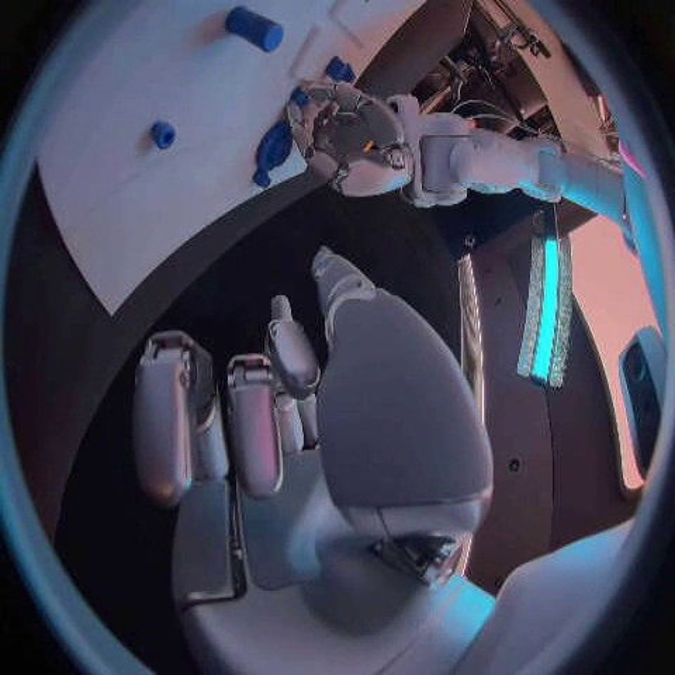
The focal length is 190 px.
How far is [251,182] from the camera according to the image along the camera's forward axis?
22.3cm

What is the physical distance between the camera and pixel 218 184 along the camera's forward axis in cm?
17.0

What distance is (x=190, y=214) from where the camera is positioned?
16.0 cm

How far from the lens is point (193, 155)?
109mm

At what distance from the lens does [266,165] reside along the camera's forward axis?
0.20m

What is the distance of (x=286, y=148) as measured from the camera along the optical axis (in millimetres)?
204

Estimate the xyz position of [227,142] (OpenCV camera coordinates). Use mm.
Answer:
(-105, -155, 132)

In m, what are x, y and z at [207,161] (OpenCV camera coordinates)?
(-0.121, -0.137, 0.129)

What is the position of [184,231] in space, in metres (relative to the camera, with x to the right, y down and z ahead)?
(-0.173, -0.100, 0.169)

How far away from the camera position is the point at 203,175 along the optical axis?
0.14 m

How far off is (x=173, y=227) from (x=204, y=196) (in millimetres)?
44

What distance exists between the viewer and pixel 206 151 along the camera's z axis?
118 millimetres

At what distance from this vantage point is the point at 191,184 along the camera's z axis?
0.434ft
